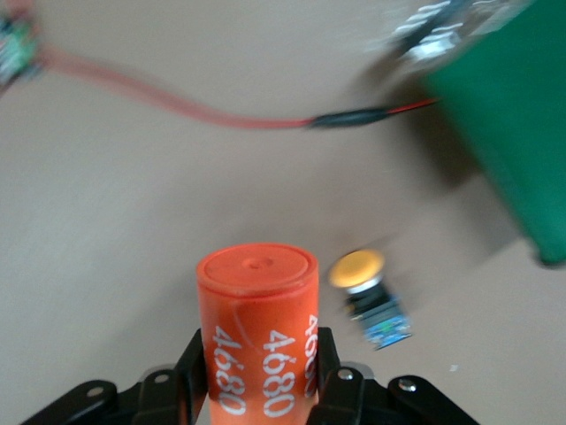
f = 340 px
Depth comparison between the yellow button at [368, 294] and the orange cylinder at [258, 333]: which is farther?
Out of the yellow button at [368, 294] and the orange cylinder at [258, 333], the one further from the camera is the yellow button.
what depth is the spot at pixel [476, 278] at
By my estimate, the spot at pixel [476, 278] is 295mm from the camera.
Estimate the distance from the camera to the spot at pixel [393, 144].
The range from the camera to the spot at pixel [393, 144] is 257mm.
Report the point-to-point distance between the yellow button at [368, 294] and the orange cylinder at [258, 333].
The real-world distance between the yellow button at [368, 294] and the orange cylinder at [258, 333] is approximately 172mm.
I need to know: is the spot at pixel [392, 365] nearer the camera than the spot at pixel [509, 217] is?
no
